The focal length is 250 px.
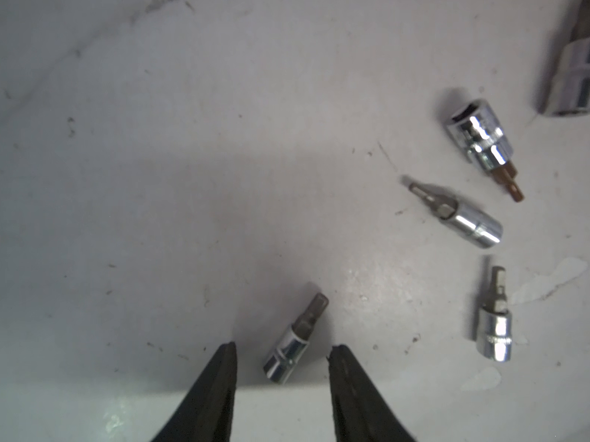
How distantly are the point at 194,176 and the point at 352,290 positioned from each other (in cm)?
7.1

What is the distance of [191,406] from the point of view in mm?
65

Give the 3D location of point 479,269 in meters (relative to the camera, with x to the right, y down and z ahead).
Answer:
(0.073, 0.018, 0.102)

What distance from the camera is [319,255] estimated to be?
95 mm

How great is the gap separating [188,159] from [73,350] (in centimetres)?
8.4

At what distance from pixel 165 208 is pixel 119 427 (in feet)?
0.300

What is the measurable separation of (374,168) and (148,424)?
5.24 inches

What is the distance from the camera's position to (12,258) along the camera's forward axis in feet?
0.279

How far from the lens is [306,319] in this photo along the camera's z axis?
9.7 cm

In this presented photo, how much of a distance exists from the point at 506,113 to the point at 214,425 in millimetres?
133

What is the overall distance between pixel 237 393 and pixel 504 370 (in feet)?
0.381

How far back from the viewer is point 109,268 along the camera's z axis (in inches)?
3.50

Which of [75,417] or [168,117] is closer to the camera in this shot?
[168,117]

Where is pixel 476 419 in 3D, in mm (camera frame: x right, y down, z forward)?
(82, 85, 118)

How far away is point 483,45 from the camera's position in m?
0.084

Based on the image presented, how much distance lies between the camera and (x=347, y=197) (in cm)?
9.1

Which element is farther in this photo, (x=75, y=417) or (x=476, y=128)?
(x=75, y=417)

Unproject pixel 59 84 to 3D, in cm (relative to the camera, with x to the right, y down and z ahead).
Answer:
(-7.4, -4.0, 7.5)

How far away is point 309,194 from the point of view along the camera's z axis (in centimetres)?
9.0

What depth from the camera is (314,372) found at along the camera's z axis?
4.16 inches
